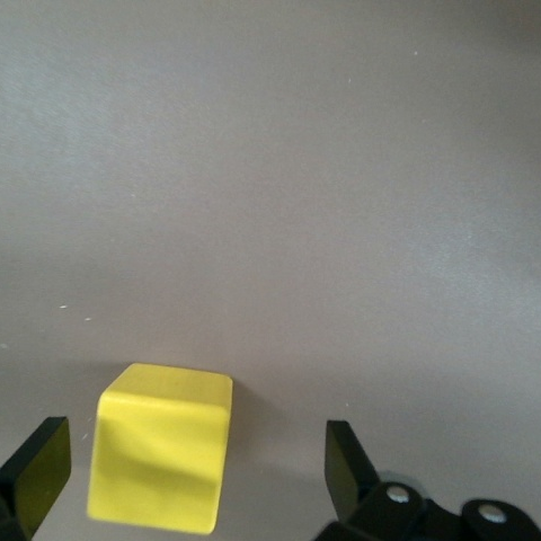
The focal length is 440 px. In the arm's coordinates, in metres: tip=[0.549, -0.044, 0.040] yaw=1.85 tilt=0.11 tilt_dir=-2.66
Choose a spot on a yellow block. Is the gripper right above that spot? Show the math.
Yellow block: pixel (163, 416)
Where the gripper would land: (201, 431)
Offset right in the image ≈ -0.014 m
Offset up in the image ≈ 0.007 m
Image right, in the arm's axes = (cos(yaw), sin(yaw)) = (cos(1.85), sin(1.85)) = (-0.276, 0.961)
Image up, in the arm's axes = (-sin(yaw), cos(yaw)) = (-0.961, -0.276)
Move = offset right * image right + offset up * image up = -0.014 * (-0.276, 0.961) + 0.007 * (-0.961, -0.276) = (-0.003, -0.015) m
Goal = tip + move = (0.549, -0.044) + (-0.003, -0.015) = (0.546, -0.059) m
Length of the move = sqrt((-0.003)^2 + (-0.015)^2) = 0.015 m
Lined up (within 0.02 m)? 0.015 < 0.02, so yes
